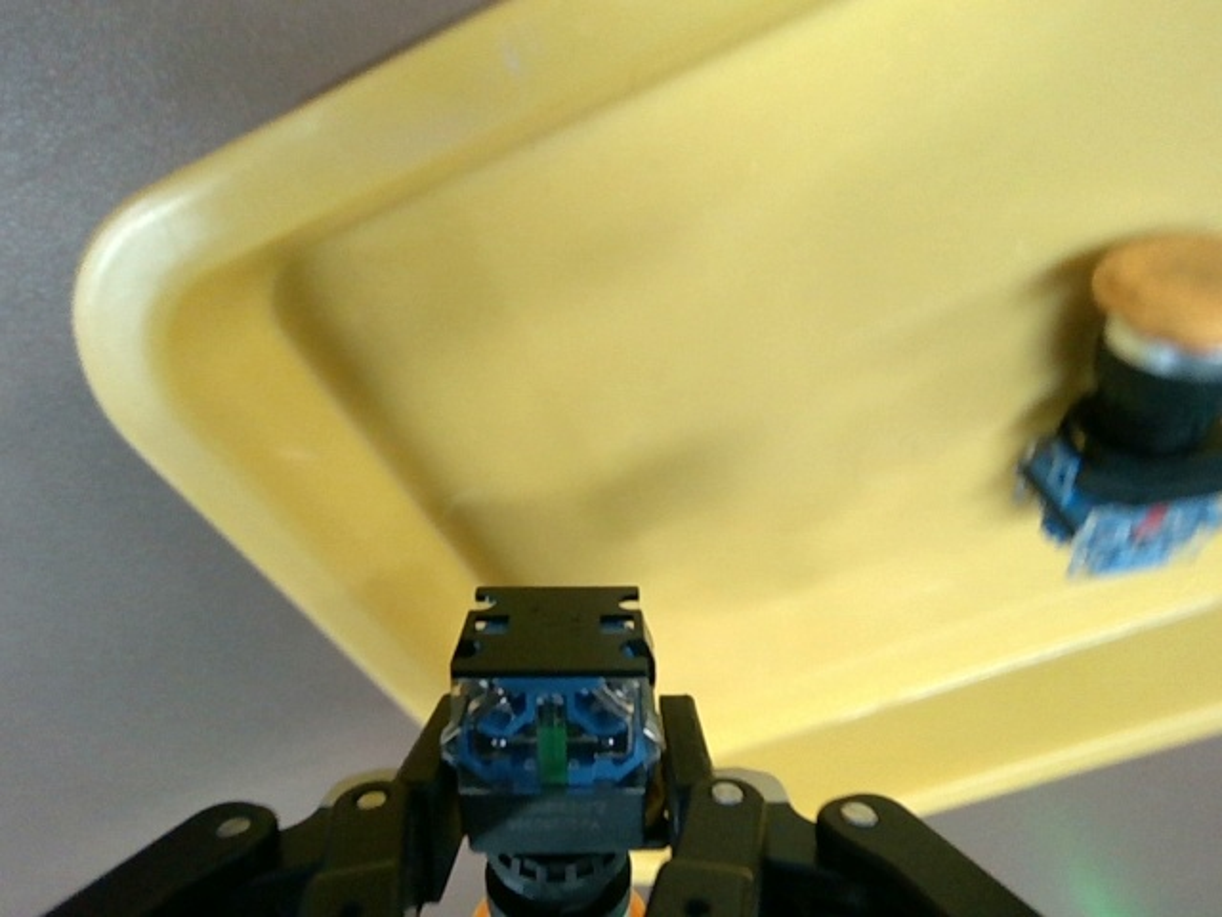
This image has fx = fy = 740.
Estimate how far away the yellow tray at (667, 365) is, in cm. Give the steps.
True span ≈ 20.5 cm
Edge pixels: (102, 405), (1037, 405)
Span in pixels = 1037 - 102 = 935 px
Depth = focal length · true span / span in pixels = 740 · 20.5 / 935 = 16.2 cm
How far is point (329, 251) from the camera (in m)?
0.15
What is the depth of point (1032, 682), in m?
0.25
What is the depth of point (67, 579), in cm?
19.3
